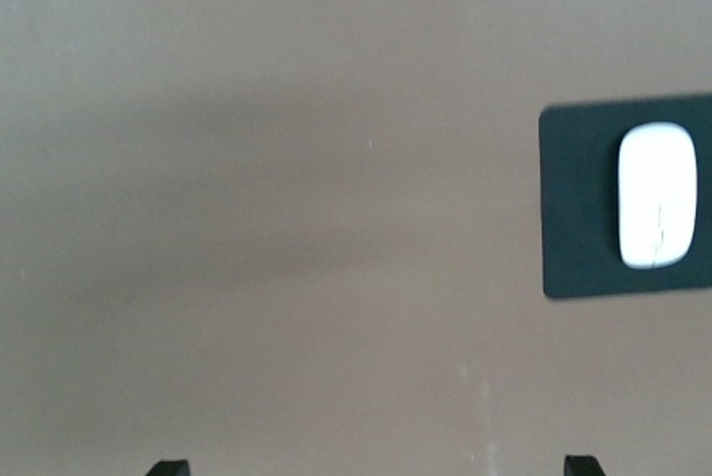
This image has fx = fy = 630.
the mouse est. width (inches) = 2.4
est. length of the mouse (inches) = 4.6
